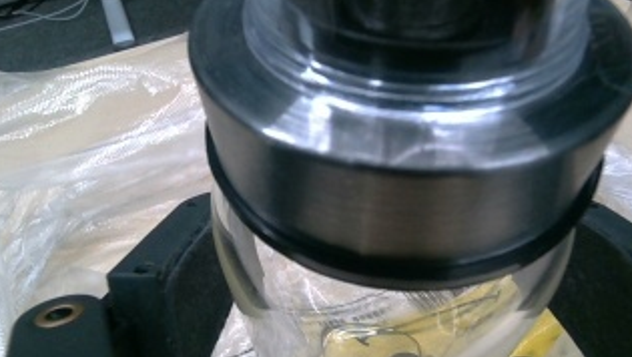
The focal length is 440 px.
Distance of the point at (147, 167) relative to the point at (115, 109), in mm? No need to be exact.
Answer: Roughly 35 millimeters.
For this image, determine the depth of the point at (115, 109). Use mm. No need to be exact.
Answer: Approximately 201 millimeters.
closest to cam between the point at (69, 183) and the point at (3, 111)?
Answer: The point at (3, 111) is closer to the camera.
I'd like the distance from the camera to the point at (33, 11). Use mm. No need to be exact.
Answer: Depth: 1780 millimeters.
Of the two, the point at (147, 167) and the point at (67, 7), which one is farther back?
Answer: That would be the point at (67, 7).
How far is the point at (67, 7) from the point at (33, 11), in mm? No need to be exact.
Answer: Around 126 millimeters.
Need depth of the point at (97, 35) from the camera. Use mm. No need to be exact.
Answer: Somewhere near 1649 millimeters.
What's the straight distance from the point at (97, 35) over to the point at (69, 183), in mm? No need to be exact.
Answer: My estimate is 1670 millimeters.
